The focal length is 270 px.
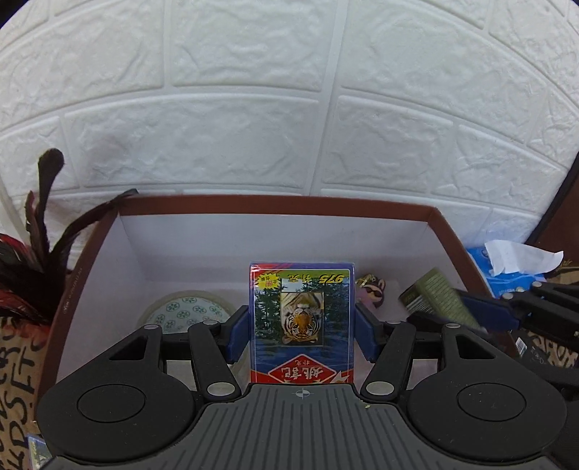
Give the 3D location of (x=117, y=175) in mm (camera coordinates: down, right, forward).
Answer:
(-54, -142, 170)

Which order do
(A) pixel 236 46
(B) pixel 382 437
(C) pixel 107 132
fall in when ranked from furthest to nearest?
1. (C) pixel 107 132
2. (A) pixel 236 46
3. (B) pixel 382 437

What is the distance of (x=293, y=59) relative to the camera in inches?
5.18

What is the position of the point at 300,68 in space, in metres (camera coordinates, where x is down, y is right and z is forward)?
(-0.106, 0.000, 0.136)

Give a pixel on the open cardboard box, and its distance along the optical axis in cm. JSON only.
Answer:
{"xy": [275, 206], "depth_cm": 20.9}

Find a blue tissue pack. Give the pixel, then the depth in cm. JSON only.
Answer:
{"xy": [514, 268], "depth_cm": 23.3}

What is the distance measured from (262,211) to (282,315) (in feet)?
0.326

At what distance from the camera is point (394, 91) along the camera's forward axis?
149mm

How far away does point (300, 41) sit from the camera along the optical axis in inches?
4.85

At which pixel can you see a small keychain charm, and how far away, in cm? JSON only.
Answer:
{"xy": [375, 293], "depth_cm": 25.2}

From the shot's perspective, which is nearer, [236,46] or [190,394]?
[190,394]

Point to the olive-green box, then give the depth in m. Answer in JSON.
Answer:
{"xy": [440, 295], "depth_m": 0.132}

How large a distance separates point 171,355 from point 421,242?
0.751 feet

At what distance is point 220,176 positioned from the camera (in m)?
0.187

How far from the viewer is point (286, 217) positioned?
21.6 centimetres

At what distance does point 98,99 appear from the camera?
0.406 ft

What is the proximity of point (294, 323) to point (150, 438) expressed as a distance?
0.327 ft

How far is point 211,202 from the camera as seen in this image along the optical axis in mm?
198

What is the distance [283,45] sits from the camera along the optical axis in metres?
0.124

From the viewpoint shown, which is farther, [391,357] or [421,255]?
[421,255]

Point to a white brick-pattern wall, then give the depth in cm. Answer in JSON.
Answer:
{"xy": [290, 109], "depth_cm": 15.6}

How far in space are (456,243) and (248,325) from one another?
175 millimetres
